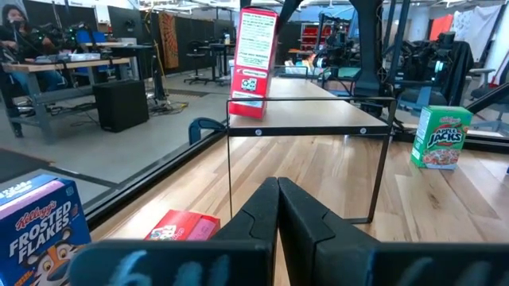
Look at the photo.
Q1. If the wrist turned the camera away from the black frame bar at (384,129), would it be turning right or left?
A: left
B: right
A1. A

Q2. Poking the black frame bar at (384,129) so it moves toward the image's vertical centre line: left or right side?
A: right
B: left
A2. A

